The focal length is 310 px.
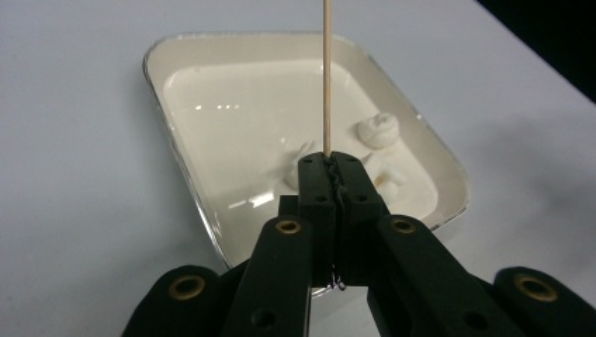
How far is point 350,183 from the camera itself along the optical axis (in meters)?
0.086

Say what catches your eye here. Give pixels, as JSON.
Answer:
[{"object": "wooden skewer", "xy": [326, 70]}]

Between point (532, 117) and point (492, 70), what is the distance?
0.217ft

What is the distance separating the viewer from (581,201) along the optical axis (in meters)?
0.241

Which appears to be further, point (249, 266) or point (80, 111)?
point (80, 111)

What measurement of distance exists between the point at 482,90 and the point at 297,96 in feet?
0.668

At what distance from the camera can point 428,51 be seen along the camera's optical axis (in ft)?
0.986

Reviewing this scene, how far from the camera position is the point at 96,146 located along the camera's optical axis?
13.6 cm

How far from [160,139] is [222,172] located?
0.034m

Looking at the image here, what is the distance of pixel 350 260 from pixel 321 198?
0.059 feet

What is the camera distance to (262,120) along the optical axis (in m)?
0.175

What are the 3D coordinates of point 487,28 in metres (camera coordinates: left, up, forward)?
(-0.247, 0.183, 0.395)

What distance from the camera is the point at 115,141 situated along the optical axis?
141mm

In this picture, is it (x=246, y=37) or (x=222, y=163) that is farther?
(x=246, y=37)

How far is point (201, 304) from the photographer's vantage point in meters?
0.054

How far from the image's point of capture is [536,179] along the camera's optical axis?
9.36 inches

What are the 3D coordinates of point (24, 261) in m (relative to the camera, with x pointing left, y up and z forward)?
(0.095, -0.032, 0.105)

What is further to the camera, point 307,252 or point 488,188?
point 488,188
